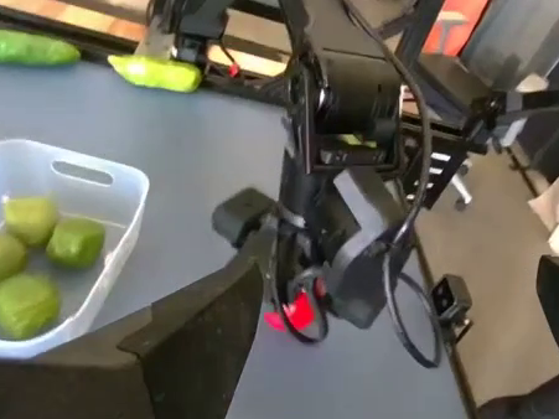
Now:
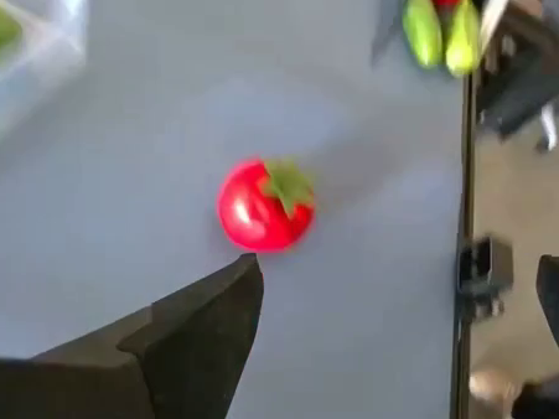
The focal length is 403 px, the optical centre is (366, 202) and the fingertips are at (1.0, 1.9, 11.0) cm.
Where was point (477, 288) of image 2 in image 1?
[451, 312]
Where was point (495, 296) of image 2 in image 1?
[464, 315]
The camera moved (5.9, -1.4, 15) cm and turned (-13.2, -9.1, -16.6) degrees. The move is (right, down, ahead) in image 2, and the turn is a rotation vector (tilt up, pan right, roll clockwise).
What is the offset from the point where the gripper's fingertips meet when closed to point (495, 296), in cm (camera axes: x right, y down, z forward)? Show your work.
Match in image 1: (464, 315)
Lens distortion: small
Without the rotation = (464, 315) rotated by (13.2, 9.1, 16.6) degrees = (504, 256)
Disparity in y = 256 − 296 = -40 px
Pixels from centre = 256 − 202 = 54 px
Depth = (focal length × move down − pixels from centre × move ahead) / disparity = (403 × (-1.4) − 54 × 15) / (-40) = (-564.2 − 810) / (-40) = -1374.2 / (-40) = 34.4 cm
Right of the camera = (x − centre x) × depth / focal length = (495 − 366) × 34.4 / 403 = 11.0 cm
Down from the camera = (y − centre y) × depth / focal length = (296 − 202) × 34.4 / 403 = 8.0 cm
Offset = (right, down, depth) − fingertips = (11.0, 8.0, 34.4) − (1.0, 1.9, 11.0) = (10.0, 6.1, 23.4) cm
Is that point where the fingertips would close? no
